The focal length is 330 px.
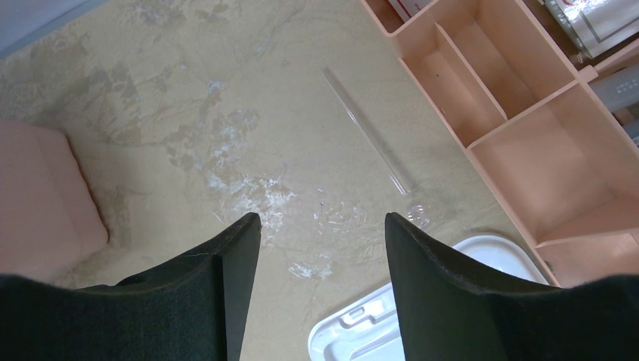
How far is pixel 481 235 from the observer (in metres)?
0.257

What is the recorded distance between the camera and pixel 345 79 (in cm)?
29.4

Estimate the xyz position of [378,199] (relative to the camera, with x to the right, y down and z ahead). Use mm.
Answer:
(47, 12, 292)

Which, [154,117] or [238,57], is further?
[154,117]

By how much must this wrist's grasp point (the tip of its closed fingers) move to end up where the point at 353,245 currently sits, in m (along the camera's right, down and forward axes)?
(0.027, 0.040, 0.154)

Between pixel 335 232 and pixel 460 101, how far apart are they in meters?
0.155

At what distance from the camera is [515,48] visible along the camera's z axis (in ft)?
0.687

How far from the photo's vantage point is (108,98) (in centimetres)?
39.8

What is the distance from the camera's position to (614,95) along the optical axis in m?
0.215

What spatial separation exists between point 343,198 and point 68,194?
0.335m

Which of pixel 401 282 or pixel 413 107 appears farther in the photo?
pixel 413 107

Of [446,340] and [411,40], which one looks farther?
[411,40]

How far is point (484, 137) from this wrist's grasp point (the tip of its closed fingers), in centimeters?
13.3

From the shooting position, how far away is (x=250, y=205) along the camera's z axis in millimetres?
339

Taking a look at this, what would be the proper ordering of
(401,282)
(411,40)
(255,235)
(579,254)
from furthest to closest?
(579,254)
(411,40)
(255,235)
(401,282)

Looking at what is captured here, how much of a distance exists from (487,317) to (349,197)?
246 mm

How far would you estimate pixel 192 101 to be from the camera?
35.4 centimetres

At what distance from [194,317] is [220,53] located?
0.322m

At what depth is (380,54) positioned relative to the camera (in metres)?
0.281

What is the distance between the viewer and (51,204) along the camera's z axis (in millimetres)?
362

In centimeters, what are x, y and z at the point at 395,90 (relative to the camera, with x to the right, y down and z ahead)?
(6.0, -8.2, 27.9)

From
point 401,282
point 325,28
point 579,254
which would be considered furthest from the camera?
point 325,28

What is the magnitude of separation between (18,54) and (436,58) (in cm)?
55.7

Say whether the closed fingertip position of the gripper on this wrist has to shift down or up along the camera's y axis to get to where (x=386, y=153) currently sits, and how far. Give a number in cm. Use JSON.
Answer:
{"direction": "up", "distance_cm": 4.3}

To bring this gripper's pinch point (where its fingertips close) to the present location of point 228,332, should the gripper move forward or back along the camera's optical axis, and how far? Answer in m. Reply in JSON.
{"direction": "back", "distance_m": 0.050}

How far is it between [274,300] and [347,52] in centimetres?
25.3

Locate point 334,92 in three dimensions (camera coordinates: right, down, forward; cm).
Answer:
(0.8, -8.5, 29.8)
